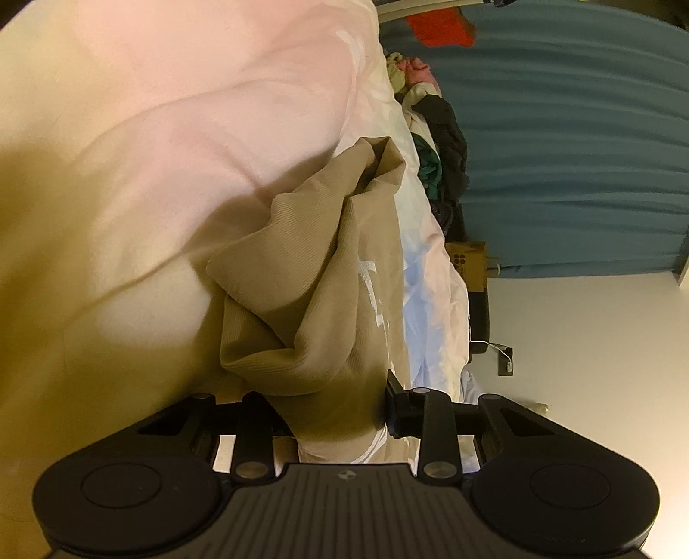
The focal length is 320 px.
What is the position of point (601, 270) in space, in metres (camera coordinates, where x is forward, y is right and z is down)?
(1.730, 1.793, -0.201)

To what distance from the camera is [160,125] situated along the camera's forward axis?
0.09 meters

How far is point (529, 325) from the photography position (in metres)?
1.79

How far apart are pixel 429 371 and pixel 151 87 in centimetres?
57.7

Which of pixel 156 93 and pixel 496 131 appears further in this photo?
pixel 496 131

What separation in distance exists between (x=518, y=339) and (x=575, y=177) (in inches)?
40.90

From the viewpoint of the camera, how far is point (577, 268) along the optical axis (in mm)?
1803

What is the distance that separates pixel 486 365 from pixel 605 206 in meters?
1.25

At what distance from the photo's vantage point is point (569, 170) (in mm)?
1344

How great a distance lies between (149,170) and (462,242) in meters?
1.95

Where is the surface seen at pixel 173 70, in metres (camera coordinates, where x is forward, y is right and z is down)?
(0.089, -0.070, -0.092)

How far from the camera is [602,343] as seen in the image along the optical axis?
1.49 meters

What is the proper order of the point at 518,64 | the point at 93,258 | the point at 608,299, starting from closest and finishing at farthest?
the point at 93,258 → the point at 518,64 → the point at 608,299

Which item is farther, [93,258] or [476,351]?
[476,351]

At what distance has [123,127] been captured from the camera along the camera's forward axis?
0.08m

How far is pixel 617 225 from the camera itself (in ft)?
4.79

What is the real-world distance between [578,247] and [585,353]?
702 mm

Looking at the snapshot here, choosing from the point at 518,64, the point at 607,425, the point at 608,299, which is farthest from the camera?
the point at 608,299

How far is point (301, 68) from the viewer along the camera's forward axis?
0.514ft

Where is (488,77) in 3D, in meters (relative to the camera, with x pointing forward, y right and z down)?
(1.123, 0.655, -1.041)

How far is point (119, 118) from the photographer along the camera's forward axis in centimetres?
7.5

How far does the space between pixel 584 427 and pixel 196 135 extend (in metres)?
1.92

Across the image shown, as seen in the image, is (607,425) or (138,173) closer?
(138,173)
